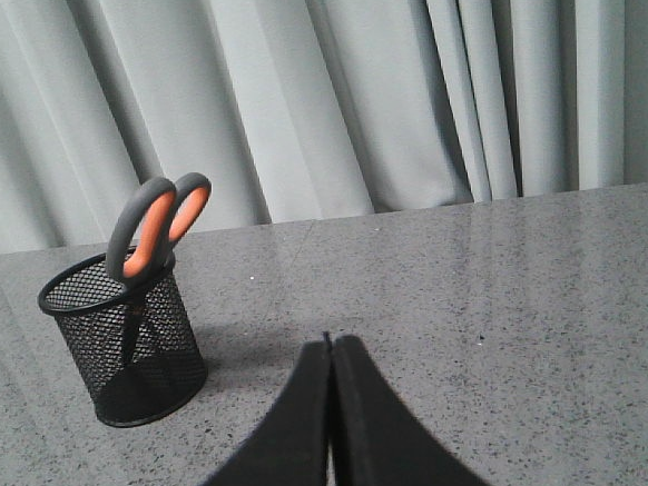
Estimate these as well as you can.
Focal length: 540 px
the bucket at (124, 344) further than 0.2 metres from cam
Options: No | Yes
Yes
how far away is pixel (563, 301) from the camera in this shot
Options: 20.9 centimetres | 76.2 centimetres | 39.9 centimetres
39.9 centimetres
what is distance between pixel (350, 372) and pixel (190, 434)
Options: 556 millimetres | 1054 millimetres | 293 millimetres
293 millimetres
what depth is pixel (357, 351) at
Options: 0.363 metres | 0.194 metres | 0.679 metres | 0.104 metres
0.104 metres
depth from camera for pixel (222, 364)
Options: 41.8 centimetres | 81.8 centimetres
41.8 centimetres
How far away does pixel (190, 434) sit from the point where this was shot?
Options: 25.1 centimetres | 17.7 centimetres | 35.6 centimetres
35.6 centimetres
